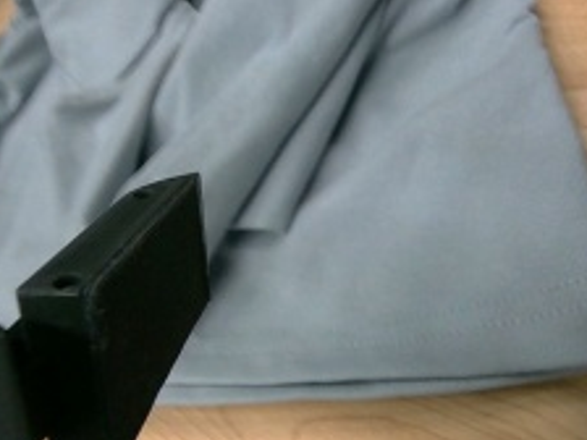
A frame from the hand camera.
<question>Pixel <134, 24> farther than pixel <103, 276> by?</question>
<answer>~8.1 in</answer>
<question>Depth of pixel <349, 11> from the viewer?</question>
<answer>~7.2 in</answer>
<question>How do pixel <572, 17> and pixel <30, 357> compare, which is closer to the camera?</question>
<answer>pixel <30, 357></answer>
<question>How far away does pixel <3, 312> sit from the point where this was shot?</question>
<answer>~10.2 in</answer>
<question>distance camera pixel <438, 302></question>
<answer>~5.8 in</answer>
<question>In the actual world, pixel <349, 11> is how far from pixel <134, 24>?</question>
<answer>~5.3 in</answer>
